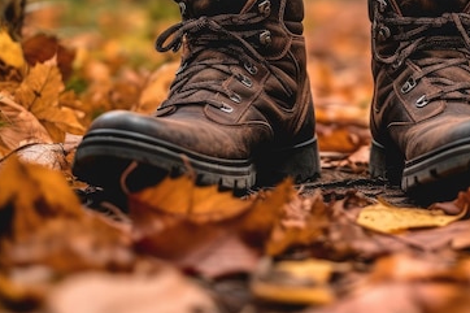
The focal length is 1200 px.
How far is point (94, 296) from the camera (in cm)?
78.4
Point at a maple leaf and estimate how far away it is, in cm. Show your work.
Pixel: (208, 226)
Edge pixels: (136, 226), (278, 224)
Size in pixels = √((278 − 136)² + (226 − 224)²) = 142 px
Physical size ≈ 11.1 cm
Depth = focal length × physical size / size in pixels = 1200 × 11.1 / 142 = 93.8 cm
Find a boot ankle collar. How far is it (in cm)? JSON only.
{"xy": [423, 3], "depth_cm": 125.0}
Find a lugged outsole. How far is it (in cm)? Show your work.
Pixel: (177, 160)
Edge pixels: (75, 157), (317, 168)
Size in pixels = √((317 − 75)² + (168 − 157)²) = 242 px
Physical size ≈ 21.9 cm
Depth = focal length × physical size / size in pixels = 1200 × 21.9 / 242 = 108.6 cm
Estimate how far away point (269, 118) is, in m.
1.25
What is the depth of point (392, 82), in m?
1.27
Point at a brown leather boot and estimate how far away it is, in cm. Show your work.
Pixel: (218, 101)
Edge pixels: (99, 185), (301, 37)
Size in pixels = √((301 − 99)² + (185 − 37)²) = 250 px
Physical size ≈ 25.6 cm
Depth = focal length × physical size / size in pixels = 1200 × 25.6 / 250 = 122.9 cm
